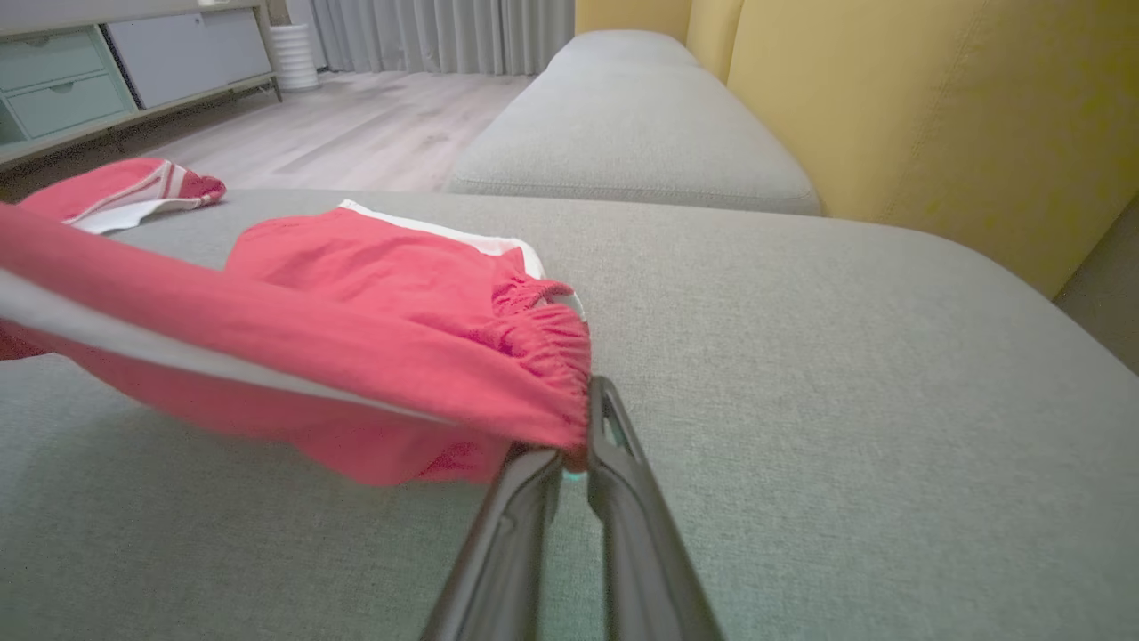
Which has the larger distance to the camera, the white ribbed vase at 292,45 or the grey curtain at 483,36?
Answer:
the grey curtain
